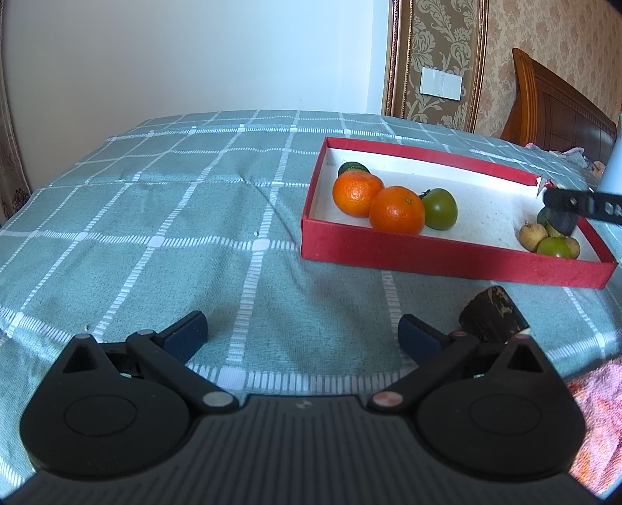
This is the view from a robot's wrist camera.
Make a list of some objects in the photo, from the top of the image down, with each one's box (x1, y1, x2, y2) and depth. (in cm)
- white wall switch: [420, 67, 462, 101], 73.7 cm
- red box: [301, 138, 617, 289], 28.6 cm
- green lime: [338, 162, 369, 177], 26.6 cm
- orange fruit: [332, 170, 384, 217], 22.1 cm
- orange fruit: [369, 186, 425, 235], 19.2 cm
- green tomato: [421, 188, 458, 230], 21.5 cm
- green lime: [536, 207, 548, 227], 23.1 cm
- small brown fruit: [518, 223, 548, 252], 20.4 cm
- black cylindrical object: [459, 286, 530, 343], 13.0 cm

